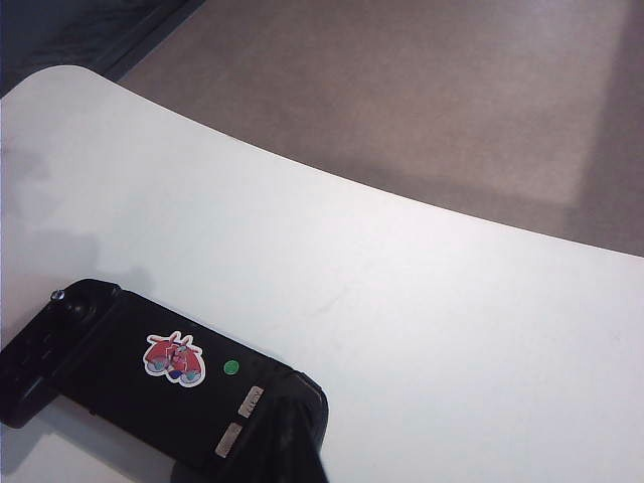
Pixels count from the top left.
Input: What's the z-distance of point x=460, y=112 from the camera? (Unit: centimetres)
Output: 136.1
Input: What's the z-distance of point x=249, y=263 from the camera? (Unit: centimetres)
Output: 38.0
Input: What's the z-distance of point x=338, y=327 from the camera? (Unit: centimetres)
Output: 34.7
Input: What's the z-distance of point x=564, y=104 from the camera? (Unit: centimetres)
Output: 135.3
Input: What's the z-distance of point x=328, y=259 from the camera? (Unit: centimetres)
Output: 37.9
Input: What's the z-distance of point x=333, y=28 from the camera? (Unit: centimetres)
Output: 159.1
